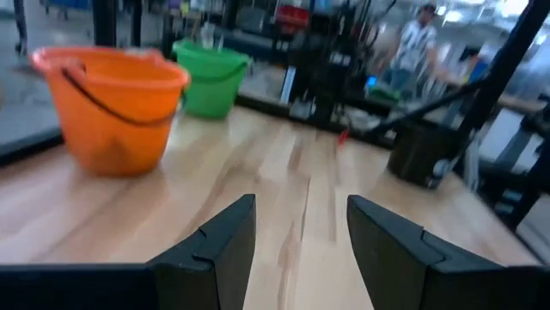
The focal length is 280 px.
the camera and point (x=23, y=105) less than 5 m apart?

Yes.

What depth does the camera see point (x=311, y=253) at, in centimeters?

31.9 cm.

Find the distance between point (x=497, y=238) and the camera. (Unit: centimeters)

44.7 cm.

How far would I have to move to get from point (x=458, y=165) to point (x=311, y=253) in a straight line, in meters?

0.584 m.

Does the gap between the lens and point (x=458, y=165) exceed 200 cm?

No.

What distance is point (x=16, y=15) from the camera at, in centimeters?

336.1 cm.

